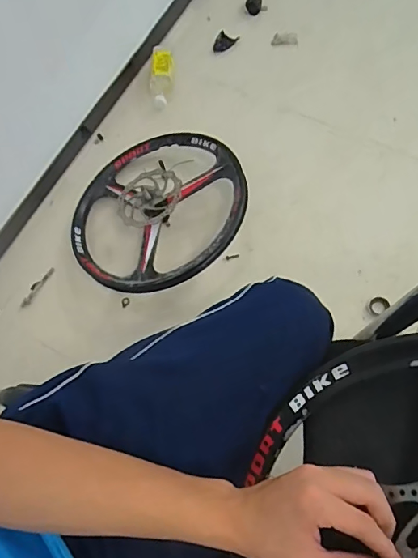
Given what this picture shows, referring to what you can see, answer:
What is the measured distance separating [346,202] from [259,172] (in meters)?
0.224

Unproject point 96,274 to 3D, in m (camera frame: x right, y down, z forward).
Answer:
(-0.243, -0.006, 1.027)

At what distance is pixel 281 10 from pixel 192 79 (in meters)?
0.339

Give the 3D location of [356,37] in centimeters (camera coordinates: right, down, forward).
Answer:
(40.1, -64.5, 129.0)

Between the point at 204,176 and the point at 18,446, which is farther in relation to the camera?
the point at 204,176

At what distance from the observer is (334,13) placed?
4.364 feet

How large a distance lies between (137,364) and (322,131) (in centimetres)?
90.5

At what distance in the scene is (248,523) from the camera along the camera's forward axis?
1.101ft

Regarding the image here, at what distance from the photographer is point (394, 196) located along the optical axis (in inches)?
41.09

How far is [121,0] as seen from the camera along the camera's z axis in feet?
3.829

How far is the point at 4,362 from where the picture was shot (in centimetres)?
104.5

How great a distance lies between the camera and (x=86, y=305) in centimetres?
107.6

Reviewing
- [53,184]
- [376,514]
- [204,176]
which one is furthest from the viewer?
[53,184]

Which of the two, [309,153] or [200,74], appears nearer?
[309,153]

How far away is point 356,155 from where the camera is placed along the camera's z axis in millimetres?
1110

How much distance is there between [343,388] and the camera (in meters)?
0.460

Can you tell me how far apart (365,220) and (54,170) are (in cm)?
75.5

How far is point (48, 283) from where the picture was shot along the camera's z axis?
1103 millimetres

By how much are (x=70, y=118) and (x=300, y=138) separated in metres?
0.557

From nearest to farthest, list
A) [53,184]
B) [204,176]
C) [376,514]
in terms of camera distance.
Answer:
[376,514] < [204,176] < [53,184]

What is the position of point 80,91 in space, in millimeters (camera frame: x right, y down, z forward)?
(-304, -443, 1167)

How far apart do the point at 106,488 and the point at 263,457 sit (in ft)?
0.693

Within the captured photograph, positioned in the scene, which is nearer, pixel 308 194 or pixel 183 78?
pixel 308 194
